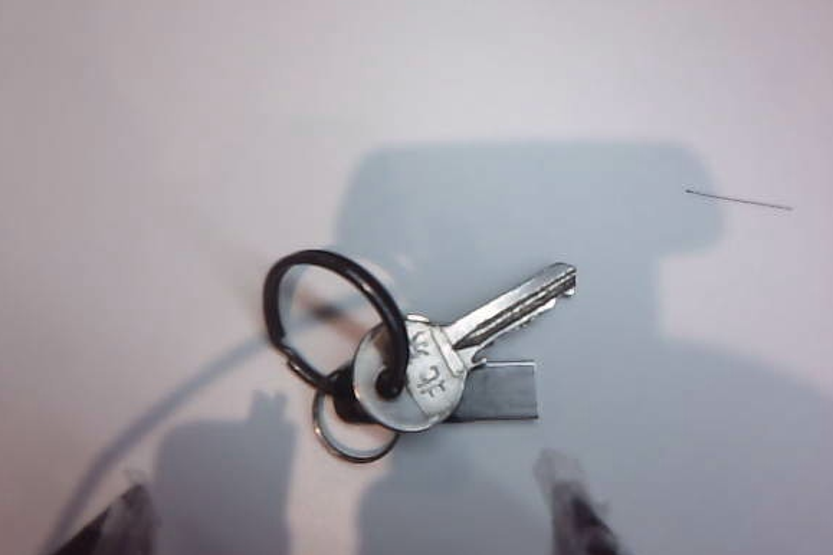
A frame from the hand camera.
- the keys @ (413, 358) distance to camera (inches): 5
